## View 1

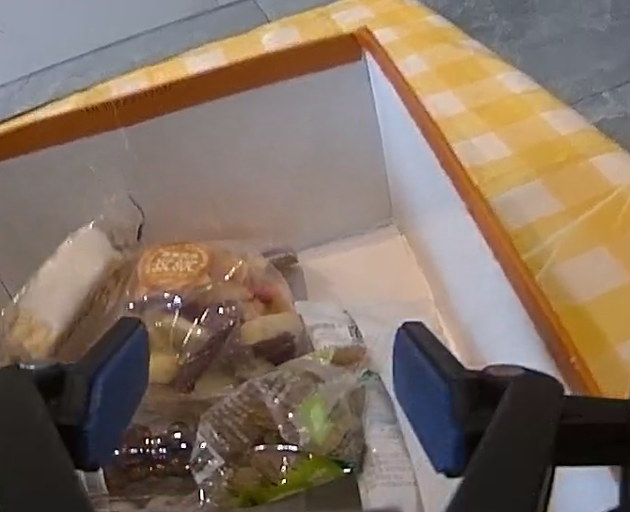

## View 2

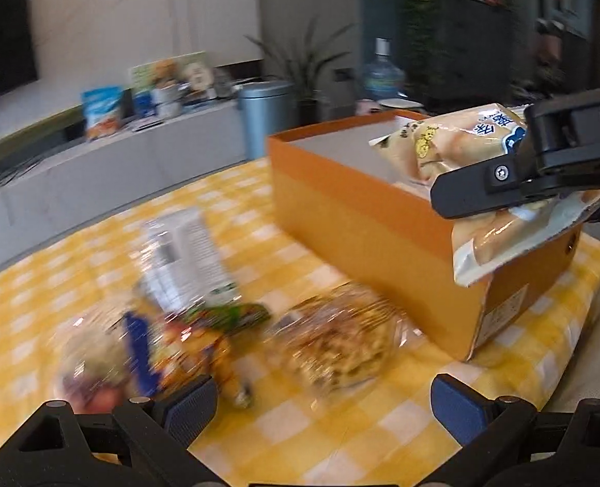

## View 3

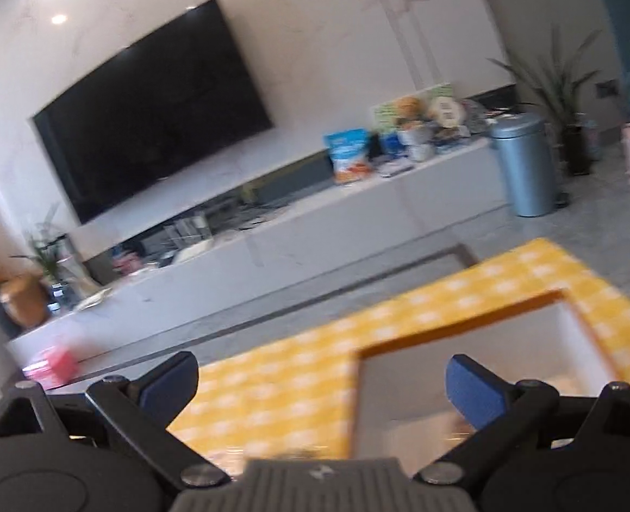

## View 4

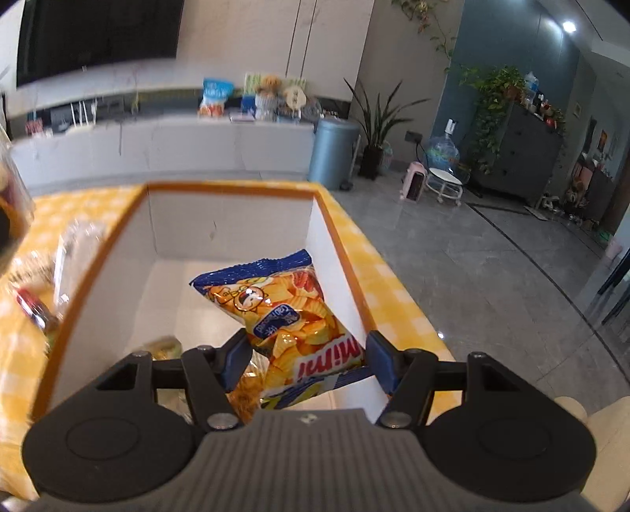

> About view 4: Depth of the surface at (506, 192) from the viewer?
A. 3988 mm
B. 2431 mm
B
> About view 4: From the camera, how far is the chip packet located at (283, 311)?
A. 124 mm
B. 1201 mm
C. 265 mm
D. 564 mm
A
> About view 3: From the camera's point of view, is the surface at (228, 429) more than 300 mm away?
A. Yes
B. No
A
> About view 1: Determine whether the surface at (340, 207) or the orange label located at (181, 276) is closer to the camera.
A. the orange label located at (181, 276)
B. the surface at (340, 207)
A
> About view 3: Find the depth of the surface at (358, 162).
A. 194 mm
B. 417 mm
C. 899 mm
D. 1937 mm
D
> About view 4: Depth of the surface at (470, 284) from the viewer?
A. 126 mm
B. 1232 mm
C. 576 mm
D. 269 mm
B
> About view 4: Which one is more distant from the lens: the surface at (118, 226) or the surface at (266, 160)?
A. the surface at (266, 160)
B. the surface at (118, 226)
A
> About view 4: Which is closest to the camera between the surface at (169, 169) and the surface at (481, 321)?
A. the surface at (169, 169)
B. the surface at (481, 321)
B
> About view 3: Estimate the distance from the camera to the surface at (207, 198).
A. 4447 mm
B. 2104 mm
B
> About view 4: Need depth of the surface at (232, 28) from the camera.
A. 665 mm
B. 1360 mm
B
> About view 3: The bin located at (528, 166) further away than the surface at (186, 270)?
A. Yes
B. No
B
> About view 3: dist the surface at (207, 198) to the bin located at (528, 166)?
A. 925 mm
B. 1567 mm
B
